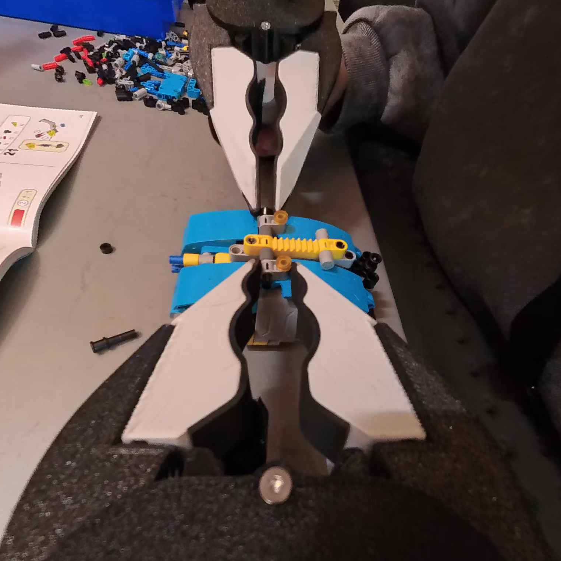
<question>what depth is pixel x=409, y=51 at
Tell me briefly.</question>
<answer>Around 0.287m.</answer>
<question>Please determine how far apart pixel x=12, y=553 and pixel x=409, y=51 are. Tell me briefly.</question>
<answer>About 0.388m, straight-line.</answer>
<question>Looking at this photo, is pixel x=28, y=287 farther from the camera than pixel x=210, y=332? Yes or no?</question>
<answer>yes</answer>
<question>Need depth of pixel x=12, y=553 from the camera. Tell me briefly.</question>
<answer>About 0.045m.</answer>
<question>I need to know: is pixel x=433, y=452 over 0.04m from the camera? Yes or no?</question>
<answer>yes</answer>
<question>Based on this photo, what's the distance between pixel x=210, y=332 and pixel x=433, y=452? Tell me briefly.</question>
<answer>Straight line: 0.064m.</answer>
